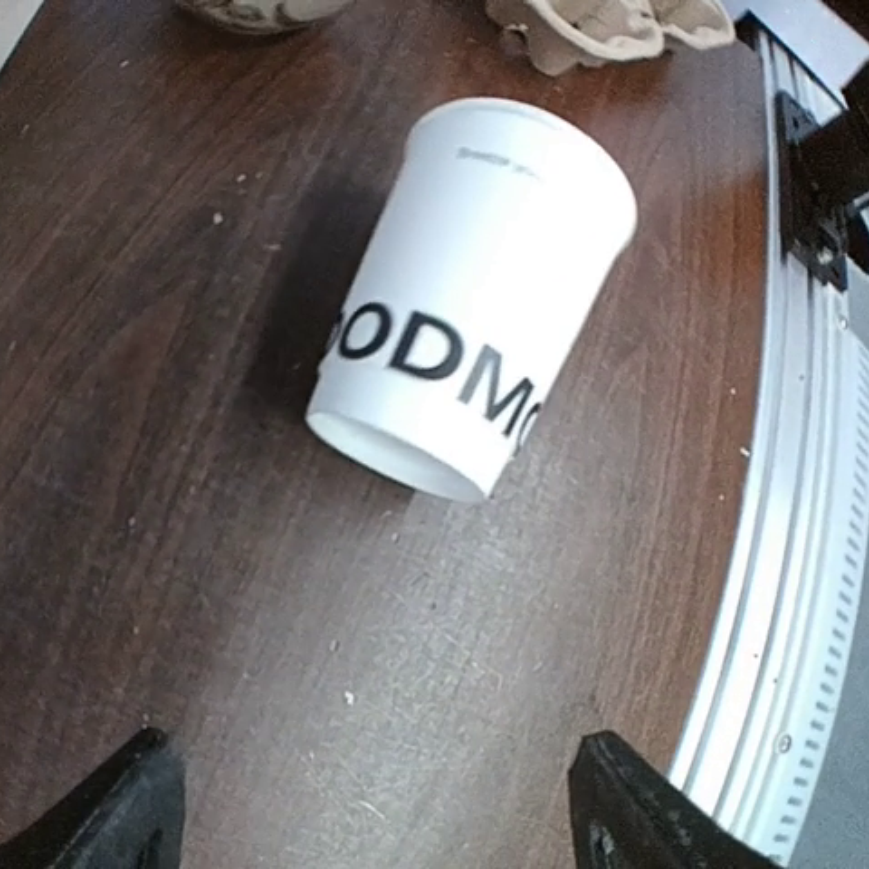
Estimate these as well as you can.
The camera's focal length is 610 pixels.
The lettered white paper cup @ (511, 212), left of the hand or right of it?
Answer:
right
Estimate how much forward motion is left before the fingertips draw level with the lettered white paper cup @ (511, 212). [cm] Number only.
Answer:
11
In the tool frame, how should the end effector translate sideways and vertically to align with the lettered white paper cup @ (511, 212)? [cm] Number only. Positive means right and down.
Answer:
4, -8
